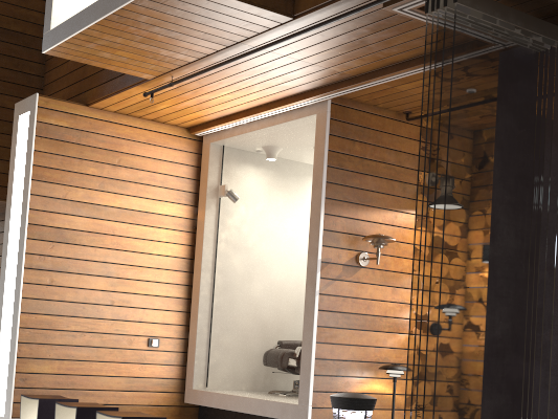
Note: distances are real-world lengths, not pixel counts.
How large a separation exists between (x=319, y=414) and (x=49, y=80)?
180 inches

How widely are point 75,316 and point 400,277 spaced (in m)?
3.01

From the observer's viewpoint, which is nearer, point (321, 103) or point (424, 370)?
point (424, 370)

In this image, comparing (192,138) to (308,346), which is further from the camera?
(192,138)

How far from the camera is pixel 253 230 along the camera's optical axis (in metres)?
9.56

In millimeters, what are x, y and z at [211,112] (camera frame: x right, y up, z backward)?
(-624, 894, -8729)

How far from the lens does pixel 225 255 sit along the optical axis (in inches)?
368

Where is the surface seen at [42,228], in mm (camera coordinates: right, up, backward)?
(-2152, -178, -8431)

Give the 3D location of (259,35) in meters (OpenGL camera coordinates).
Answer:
(-0.14, 1.20, -6.52)

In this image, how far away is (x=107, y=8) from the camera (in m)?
6.32

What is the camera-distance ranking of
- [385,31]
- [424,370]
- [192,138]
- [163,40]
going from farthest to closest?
[192,138], [163,40], [385,31], [424,370]

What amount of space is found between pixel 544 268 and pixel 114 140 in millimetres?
4733

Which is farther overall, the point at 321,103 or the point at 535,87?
the point at 321,103

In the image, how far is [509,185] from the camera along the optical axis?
543cm

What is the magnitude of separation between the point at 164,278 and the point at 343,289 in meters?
2.13

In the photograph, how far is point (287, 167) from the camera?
9.89 metres

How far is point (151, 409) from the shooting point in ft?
29.2

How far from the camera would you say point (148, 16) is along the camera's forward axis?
6.30m

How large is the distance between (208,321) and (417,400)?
4348 mm

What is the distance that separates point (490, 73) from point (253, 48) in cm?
202

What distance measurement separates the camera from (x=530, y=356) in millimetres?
5430

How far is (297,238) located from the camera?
989 cm

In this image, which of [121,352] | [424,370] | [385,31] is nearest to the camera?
[424,370]
